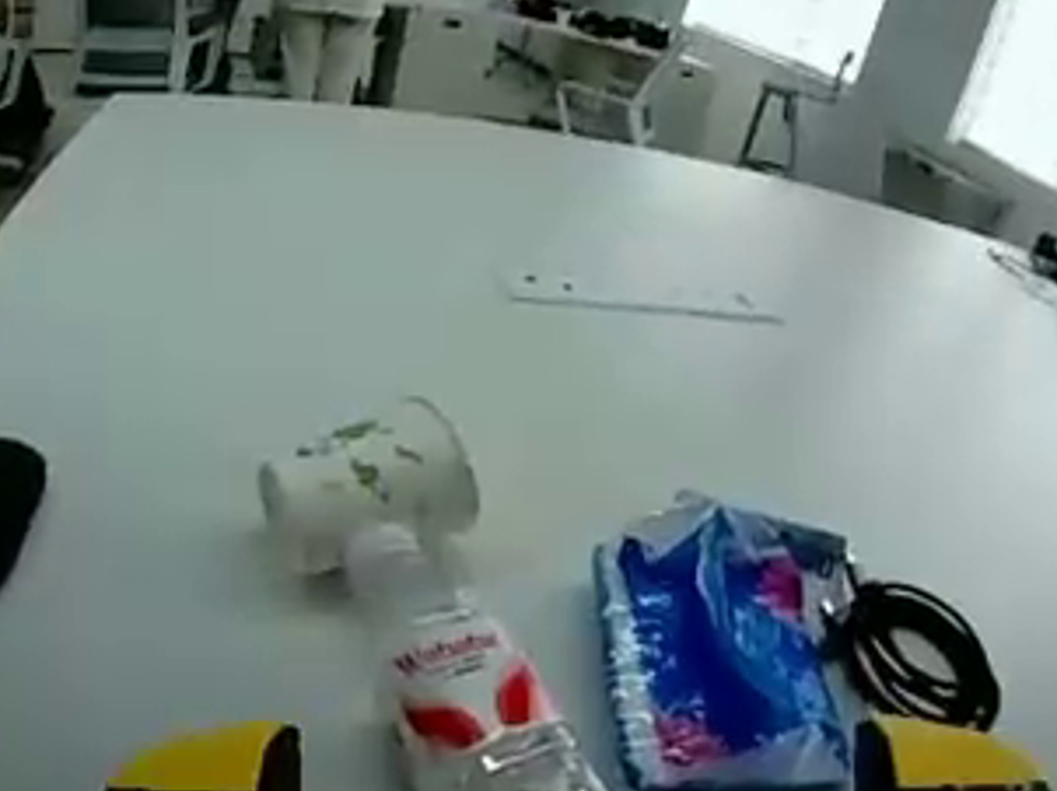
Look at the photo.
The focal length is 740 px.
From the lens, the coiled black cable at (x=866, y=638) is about 33.9 cm away.
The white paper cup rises 6.3 cm from the table.
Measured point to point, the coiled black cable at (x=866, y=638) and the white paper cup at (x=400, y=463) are 24.0 cm apart.
